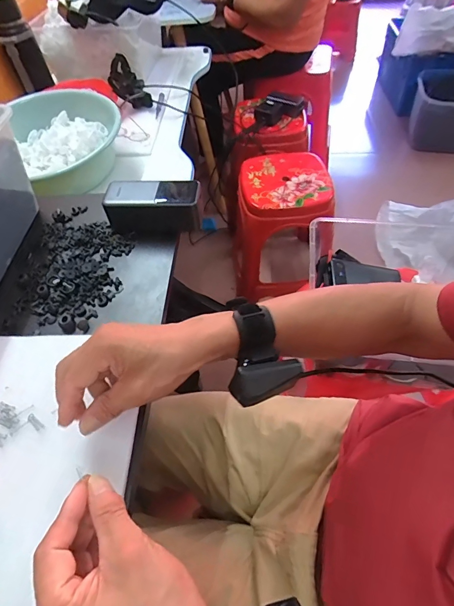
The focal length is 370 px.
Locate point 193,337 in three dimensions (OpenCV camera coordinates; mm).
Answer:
(-30, 30, 326)

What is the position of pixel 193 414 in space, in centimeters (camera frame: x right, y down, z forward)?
(-5.1, 17.3, 56.8)

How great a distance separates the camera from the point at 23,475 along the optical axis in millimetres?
332

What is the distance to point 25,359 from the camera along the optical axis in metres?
0.401

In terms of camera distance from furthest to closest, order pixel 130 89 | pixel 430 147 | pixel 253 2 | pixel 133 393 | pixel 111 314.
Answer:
pixel 430 147 → pixel 253 2 → pixel 130 89 → pixel 111 314 → pixel 133 393

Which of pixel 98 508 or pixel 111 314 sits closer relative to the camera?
pixel 98 508

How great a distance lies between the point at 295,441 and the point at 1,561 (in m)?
0.324

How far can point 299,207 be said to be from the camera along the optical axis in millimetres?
1041

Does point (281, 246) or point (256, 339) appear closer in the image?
point (256, 339)

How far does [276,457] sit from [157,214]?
1.184 ft

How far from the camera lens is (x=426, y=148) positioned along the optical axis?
76.87 inches

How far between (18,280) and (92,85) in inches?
26.07

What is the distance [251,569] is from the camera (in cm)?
41.3

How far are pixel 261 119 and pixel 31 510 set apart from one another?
1.302 m

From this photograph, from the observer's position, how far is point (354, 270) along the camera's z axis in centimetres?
73.1

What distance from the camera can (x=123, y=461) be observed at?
33.4 cm

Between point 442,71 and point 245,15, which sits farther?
point 442,71

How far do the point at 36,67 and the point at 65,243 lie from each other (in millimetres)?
692

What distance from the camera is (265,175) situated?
111.5 cm

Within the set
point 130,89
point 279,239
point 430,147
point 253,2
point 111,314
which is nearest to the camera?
point 111,314

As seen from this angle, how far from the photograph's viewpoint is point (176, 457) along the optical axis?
0.557m

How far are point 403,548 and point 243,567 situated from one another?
0.209 metres

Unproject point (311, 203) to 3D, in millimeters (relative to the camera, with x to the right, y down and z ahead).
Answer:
(243, -284, 1047)
